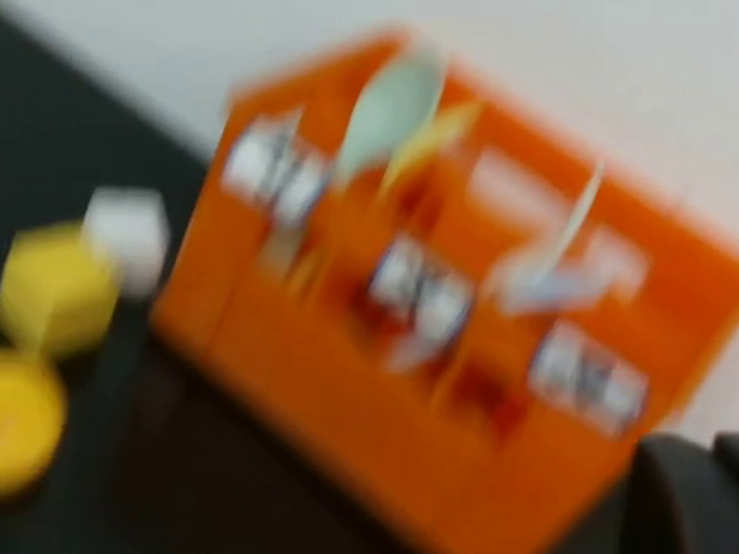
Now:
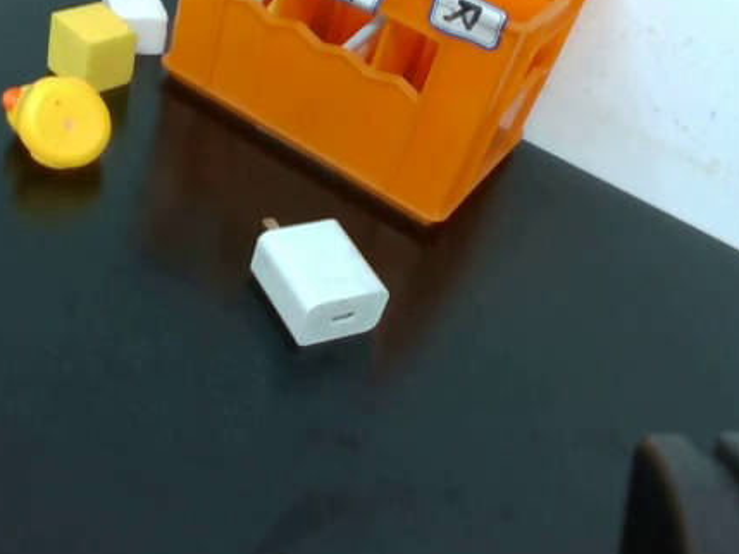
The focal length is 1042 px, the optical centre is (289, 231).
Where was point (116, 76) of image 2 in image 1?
[85, 335]
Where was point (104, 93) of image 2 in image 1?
[64, 362]
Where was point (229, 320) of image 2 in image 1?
out of view
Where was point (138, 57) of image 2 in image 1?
[120, 302]
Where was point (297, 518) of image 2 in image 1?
out of view
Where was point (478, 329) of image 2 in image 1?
out of view
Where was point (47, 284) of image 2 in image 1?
out of view
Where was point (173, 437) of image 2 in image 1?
out of view
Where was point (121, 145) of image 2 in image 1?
[72, 455]
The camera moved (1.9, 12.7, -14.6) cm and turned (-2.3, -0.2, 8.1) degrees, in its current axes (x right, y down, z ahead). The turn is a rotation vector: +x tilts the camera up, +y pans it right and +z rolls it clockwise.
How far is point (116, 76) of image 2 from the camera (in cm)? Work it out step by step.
Same point in image 1: (85, 335)
Lens distortion: small
Without the rotation = (85, 335) rotated by (2.3, 0.2, -8.1) degrees = (103, 320)
Parallax in y = 320 - 76 = 244 px
Pixels from centre = 320 - 231 = 89 px
Depth = (focal length · move down - pixels from centre · move ahead) / parallax = (1042 · 12.7 - 89 · (-14.6)) / 244 = (13233.4 - (-1299.4)) / 244 = 14532.8 / 244 = 59.6 cm
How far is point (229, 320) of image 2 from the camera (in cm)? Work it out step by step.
Same point in image 1: out of view, so can't triangulate
Estimated depth ≈ 48.3 cm
